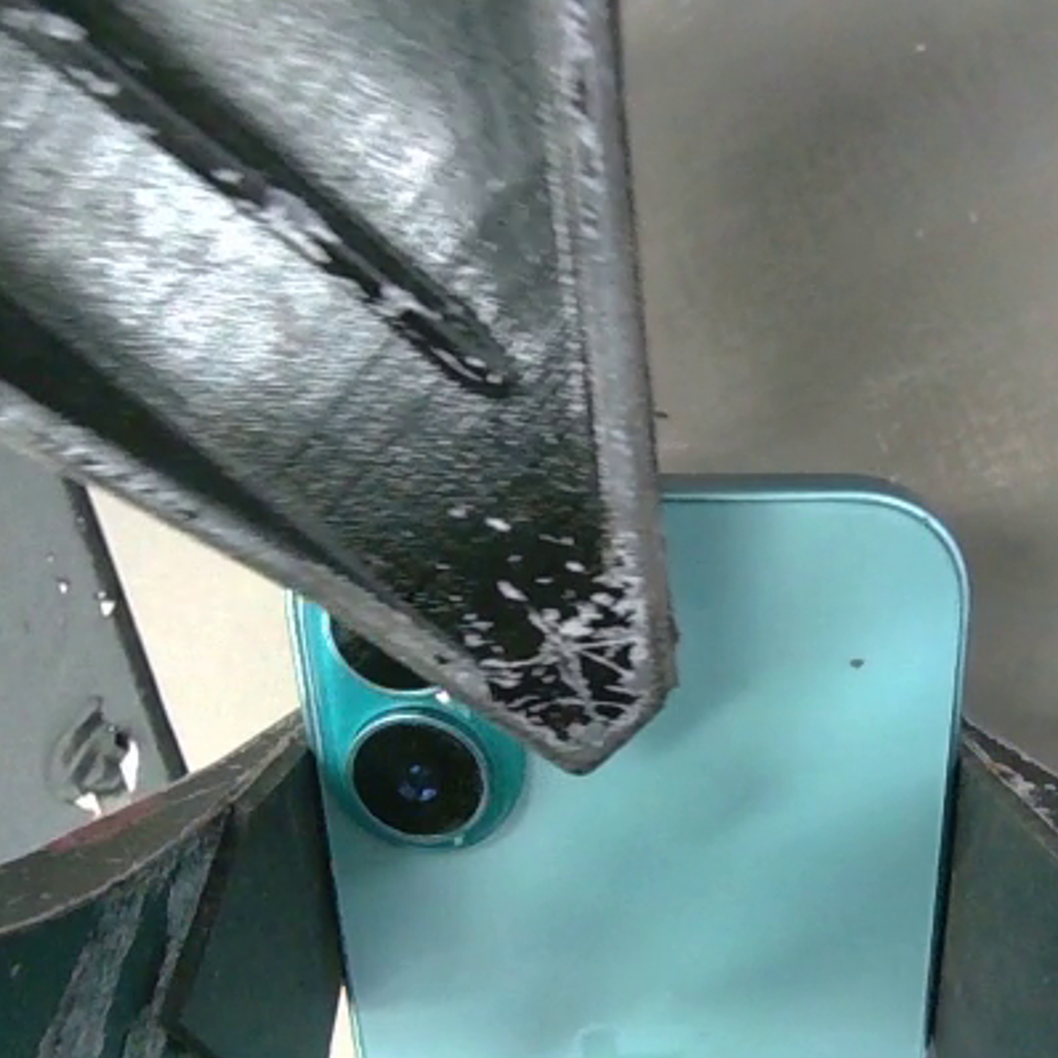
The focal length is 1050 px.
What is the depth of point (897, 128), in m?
0.158
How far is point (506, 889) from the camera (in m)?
0.113
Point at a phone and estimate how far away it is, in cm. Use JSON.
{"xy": [641, 979], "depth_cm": 11.8}
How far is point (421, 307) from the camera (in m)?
0.071
